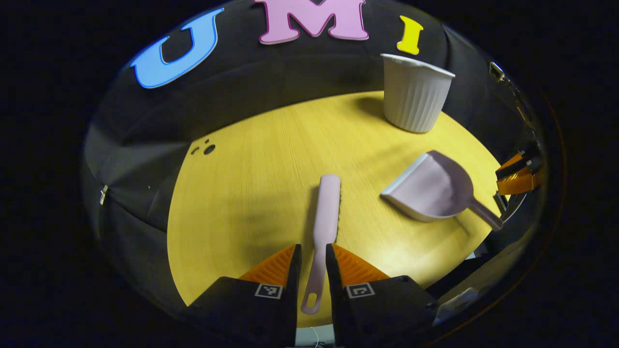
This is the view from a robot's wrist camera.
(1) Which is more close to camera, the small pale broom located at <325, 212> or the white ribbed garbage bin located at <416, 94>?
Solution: The small pale broom
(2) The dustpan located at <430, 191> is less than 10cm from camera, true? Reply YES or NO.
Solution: NO
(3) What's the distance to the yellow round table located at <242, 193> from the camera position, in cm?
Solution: 30.9cm
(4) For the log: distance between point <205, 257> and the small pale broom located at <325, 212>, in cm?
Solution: 26.0cm
